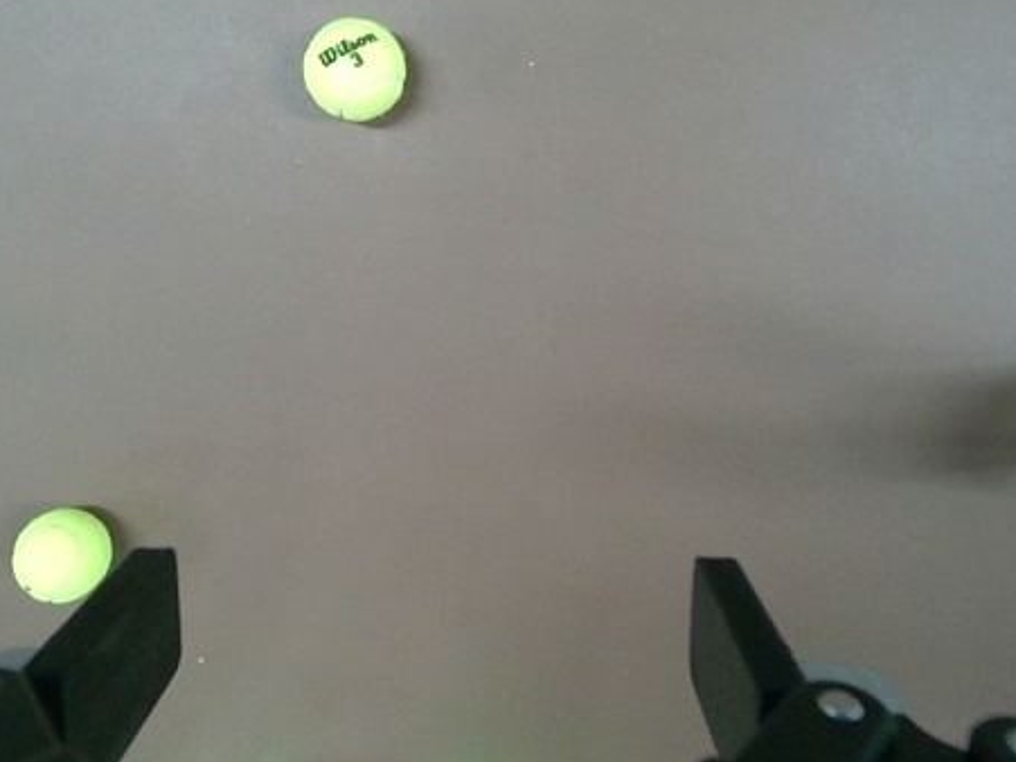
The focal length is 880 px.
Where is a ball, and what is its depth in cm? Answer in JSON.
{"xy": [352, 57], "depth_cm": 57.2}
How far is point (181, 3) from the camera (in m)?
0.627
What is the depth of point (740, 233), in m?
0.642
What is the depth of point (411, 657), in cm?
69.4
